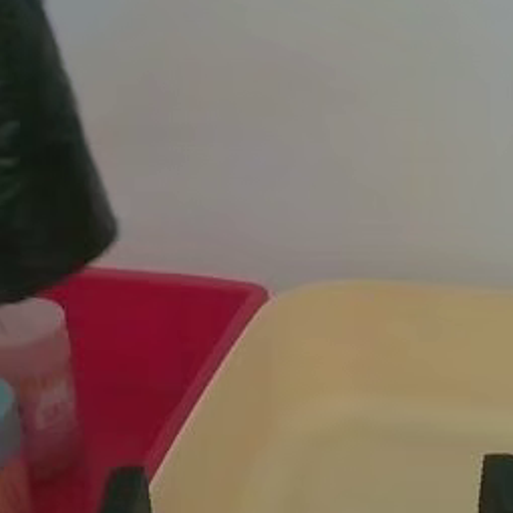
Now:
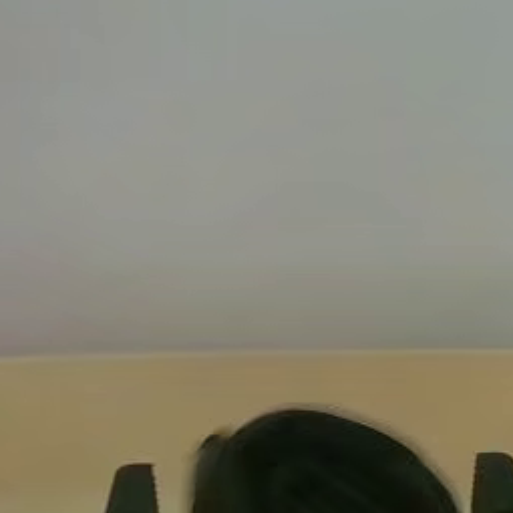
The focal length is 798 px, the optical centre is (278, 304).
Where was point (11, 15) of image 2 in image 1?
[399, 49]
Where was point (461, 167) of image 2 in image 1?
out of view
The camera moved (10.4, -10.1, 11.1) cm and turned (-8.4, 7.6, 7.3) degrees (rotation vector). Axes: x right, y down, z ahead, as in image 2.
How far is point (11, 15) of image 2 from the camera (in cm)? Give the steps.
Same point in image 1: (399, 49)
Lens distortion: small
With the camera's turn undone = (399, 49) rotated by (8.4, -7.6, -7.3) degrees = (254, -92)
Shift in x = 254 - 11 = 243 px
Pixels from centre = 254 - 278 = -24 px
Depth = (focal length * move right - pixels from centre * move ahead) / shift = (798 * 10.4 - (-24) * 11.1) / 243 = (8299.2 - (-266.4)) / 243 = 8565.6 / 243 = 35.2 cm
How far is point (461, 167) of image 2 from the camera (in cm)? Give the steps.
Same point in image 1: out of view, so can't triangulate
Depth by eye: about 37.9 cm
